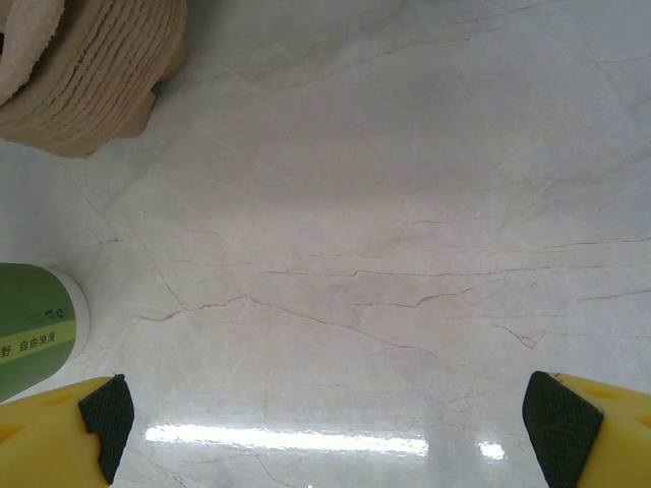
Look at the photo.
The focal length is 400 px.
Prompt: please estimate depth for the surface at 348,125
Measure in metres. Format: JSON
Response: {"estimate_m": 0.21}

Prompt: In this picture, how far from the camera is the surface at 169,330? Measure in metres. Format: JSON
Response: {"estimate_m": 0.22}

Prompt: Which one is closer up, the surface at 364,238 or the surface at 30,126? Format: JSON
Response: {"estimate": "surface at 30,126"}

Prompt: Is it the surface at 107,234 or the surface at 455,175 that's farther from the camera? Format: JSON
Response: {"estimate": "surface at 107,234"}

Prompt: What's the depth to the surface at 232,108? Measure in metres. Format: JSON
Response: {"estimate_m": 0.22}

